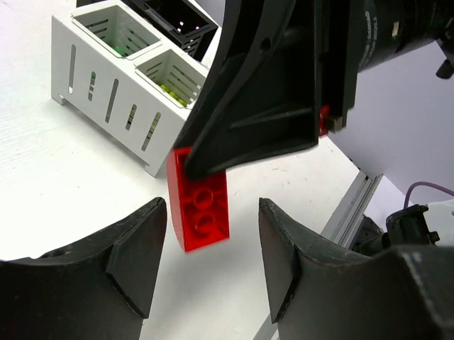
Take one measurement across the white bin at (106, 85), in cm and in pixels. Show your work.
True size ≈ 15.1 cm
Opposite edges: (88, 116), (156, 29)
Size in pixels = sqrt((156 - 88)^2 + (116 - 29)^2) = 110 px
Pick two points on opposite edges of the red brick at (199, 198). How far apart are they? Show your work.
True size ≈ 3.8 cm
Opposite edges: (170, 201), (227, 196)
Size in pixels = sqrt((227 - 170)^2 + (201 - 196)^2) = 57 px
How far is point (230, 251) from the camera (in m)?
0.40
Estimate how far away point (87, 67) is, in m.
0.33
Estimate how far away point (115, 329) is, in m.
0.08
